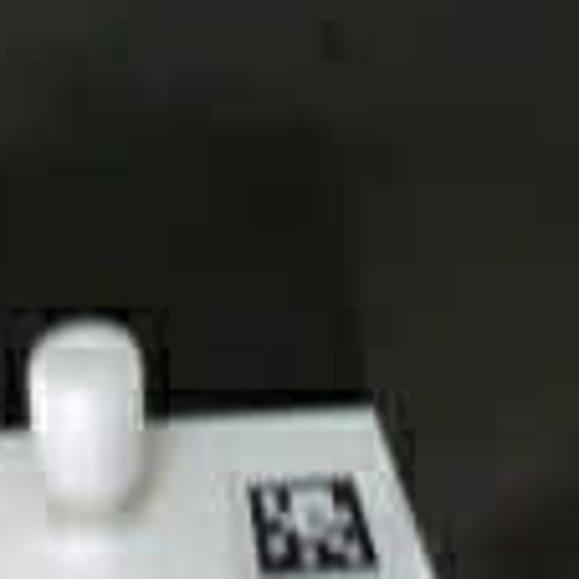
Prompt: How long would a straight line from the round knob near (89,407) to point (84,166) be, in centimeters?
Response: 3.3

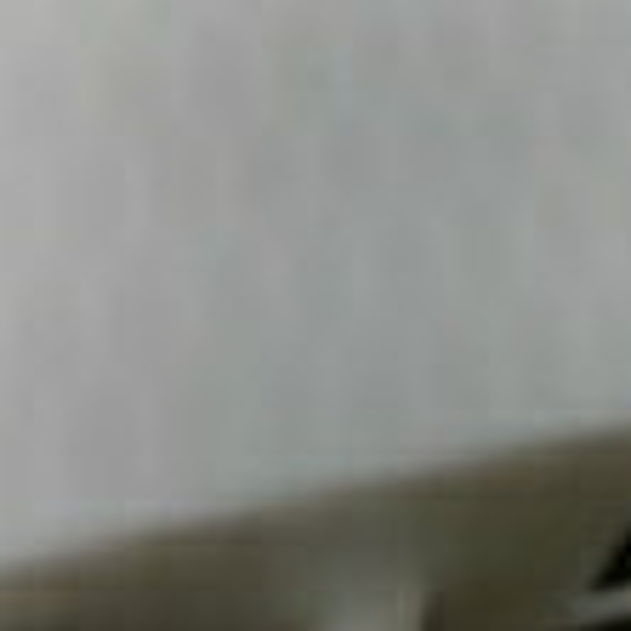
Prompt: How long would a straight line from the white tray near (287,139) to point (622,54) be, in centimeters?
Response: 2.8

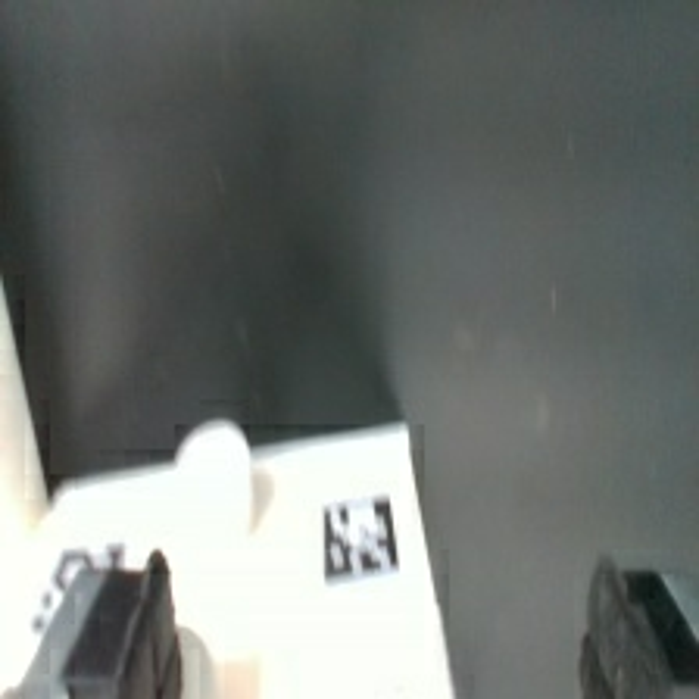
Prompt: How long would a straight line from point (176,35) to point (413,60) be, in centimeters?
Response: 6.4

